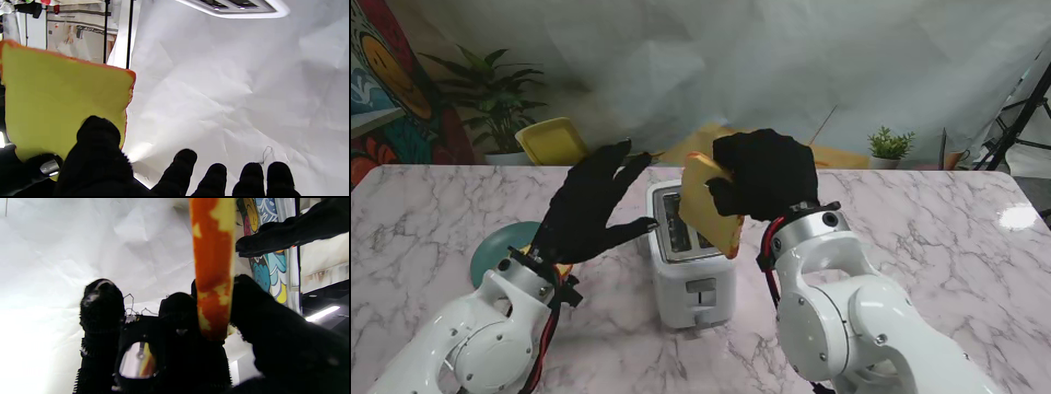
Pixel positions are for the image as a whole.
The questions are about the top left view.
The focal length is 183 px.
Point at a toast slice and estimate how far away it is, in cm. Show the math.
Position in the image: (59, 98)
Endpoints: (50, 152), (67, 56)
Apparent size = √((67 - 50)² + (152 - 56)²) = 97 px
Real size ≈ 9.2 cm
Depth = focal length · real size / apparent size = 183 · 9.2 / 97 = 17.4 cm
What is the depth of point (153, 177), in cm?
105.9
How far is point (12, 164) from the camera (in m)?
0.17
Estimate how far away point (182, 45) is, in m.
0.87
